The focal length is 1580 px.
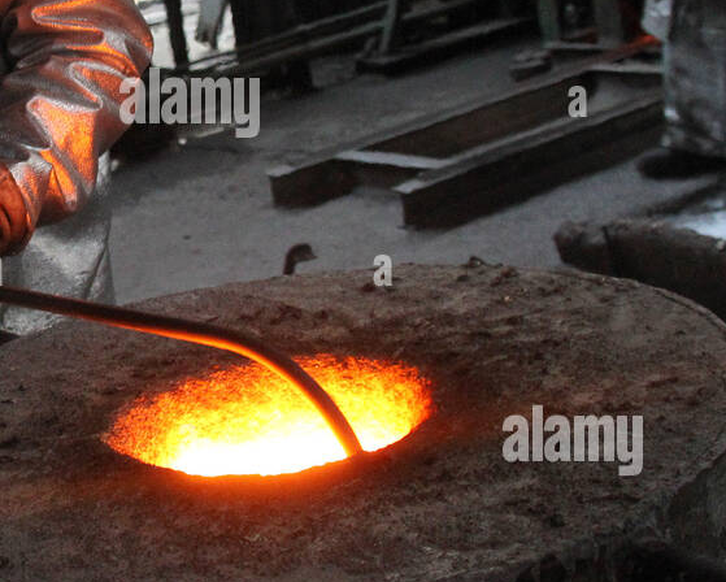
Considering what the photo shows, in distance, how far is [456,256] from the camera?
4.78 meters

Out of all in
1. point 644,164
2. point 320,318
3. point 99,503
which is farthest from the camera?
point 644,164

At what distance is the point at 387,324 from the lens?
1974mm

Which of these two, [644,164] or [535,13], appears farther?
[535,13]

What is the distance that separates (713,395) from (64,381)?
77 cm

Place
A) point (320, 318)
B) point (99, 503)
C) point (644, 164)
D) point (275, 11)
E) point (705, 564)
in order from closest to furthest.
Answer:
1. point (705, 564)
2. point (99, 503)
3. point (320, 318)
4. point (644, 164)
5. point (275, 11)

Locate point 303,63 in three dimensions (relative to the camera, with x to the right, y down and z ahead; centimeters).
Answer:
(-27, -104, 719)

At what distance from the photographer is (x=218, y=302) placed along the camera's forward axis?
2.12 meters

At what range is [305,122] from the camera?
22.2ft

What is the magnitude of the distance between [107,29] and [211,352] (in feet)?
1.60

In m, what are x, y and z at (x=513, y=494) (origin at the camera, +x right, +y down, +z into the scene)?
(0.14, 0.18, 1.49)

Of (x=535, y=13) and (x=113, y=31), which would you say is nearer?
(x=113, y=31)

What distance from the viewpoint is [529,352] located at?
1825 mm

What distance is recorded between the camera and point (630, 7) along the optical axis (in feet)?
21.5

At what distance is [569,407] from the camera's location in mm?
1647

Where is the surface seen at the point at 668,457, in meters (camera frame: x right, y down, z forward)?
(0.28, 0.15, 1.50)

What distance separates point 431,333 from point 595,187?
3384mm

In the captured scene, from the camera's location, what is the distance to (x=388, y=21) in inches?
287

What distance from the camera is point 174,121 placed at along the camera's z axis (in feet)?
20.9

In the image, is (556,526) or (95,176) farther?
(95,176)

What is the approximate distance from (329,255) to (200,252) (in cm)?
49

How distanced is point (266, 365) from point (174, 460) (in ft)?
0.51

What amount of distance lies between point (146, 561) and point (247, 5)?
607 centimetres
